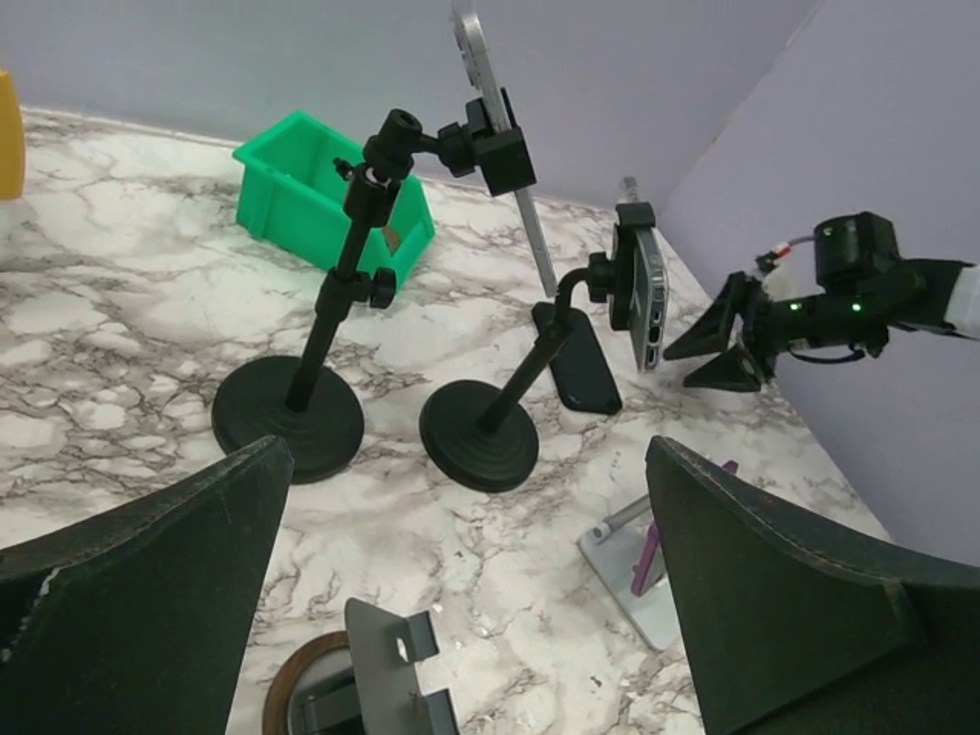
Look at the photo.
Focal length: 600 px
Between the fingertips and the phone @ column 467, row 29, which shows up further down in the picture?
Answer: The fingertips
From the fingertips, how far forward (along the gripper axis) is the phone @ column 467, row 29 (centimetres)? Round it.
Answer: About 19 cm
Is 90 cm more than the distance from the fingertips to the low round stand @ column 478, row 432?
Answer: Yes
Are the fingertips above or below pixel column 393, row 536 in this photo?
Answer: Above
